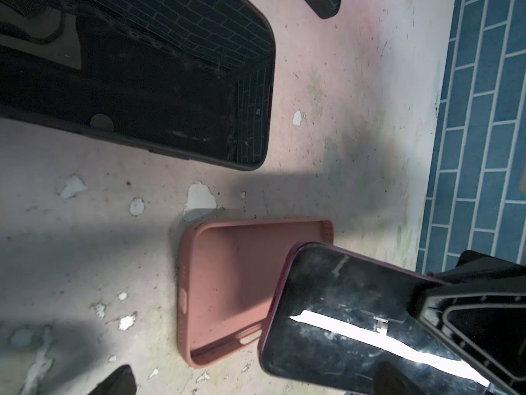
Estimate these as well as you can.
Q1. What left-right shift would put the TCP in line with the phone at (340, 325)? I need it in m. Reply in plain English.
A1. Roughly 0.047 m to the right.

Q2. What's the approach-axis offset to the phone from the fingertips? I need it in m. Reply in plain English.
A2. Something like 0.033 m.

